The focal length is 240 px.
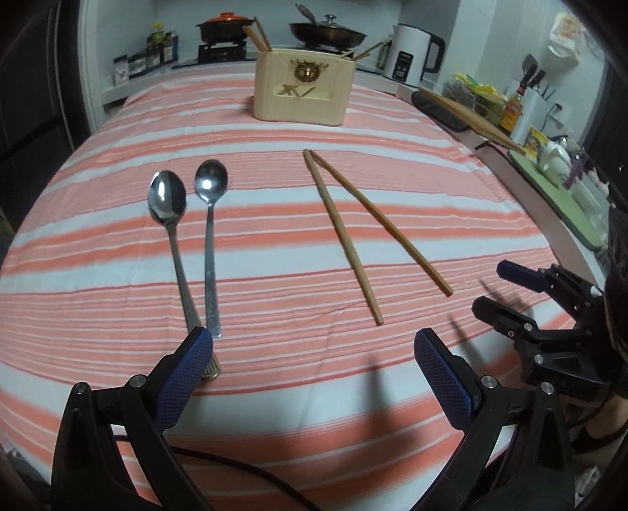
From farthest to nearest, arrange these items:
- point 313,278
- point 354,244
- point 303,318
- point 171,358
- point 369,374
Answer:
point 354,244
point 313,278
point 303,318
point 369,374
point 171,358

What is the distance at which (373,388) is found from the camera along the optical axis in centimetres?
13.2

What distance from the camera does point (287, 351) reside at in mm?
143

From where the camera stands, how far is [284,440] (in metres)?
0.107

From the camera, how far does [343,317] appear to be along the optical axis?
0.163 metres

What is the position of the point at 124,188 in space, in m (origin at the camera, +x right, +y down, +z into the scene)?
(-0.224, -0.086, 0.216)

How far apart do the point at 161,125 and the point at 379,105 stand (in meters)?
0.517

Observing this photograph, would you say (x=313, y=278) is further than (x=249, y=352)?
Yes

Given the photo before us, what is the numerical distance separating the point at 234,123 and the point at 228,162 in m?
0.133

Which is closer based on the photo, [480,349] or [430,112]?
[480,349]

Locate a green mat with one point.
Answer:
(560, 189)

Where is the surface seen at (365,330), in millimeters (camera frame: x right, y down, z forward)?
(37, 48, 158)

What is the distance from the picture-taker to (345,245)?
0.201 metres

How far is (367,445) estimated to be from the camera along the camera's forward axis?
0.354 feet

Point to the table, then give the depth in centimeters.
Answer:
[275,392], 12.5 centimeters

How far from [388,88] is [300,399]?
0.893m

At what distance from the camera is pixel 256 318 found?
15.4 cm

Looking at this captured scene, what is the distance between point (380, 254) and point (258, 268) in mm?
103

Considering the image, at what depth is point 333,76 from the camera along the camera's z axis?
0.991 feet

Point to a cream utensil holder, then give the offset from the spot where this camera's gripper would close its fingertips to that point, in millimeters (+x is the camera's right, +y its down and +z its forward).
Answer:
(302, 88), offset (-15, -307, 185)
